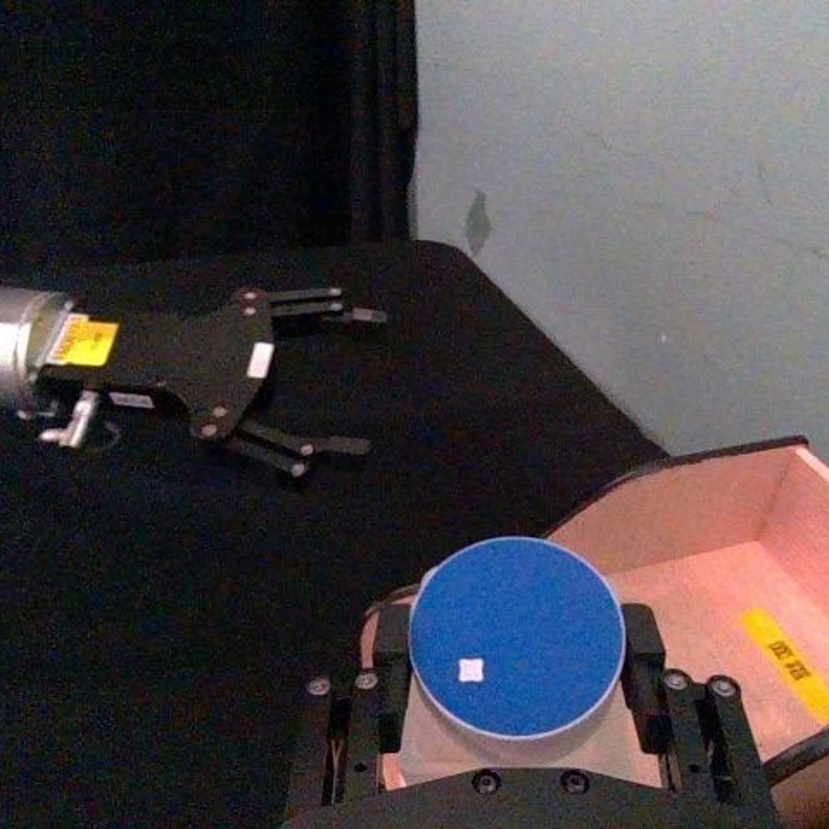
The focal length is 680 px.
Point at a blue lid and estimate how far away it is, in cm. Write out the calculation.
Location: (517, 638)
Opposite edges: (410, 638), (624, 638)
Size in pixels = 624 - 410 = 214 px
Actual size ~ 4.6 cm
Distance = focal length * actual size / size in pixels = 680 * 4.6 / 214 = 14.6 cm
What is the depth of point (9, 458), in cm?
44.5
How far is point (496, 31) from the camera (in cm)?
62.5
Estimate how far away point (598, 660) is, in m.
0.142
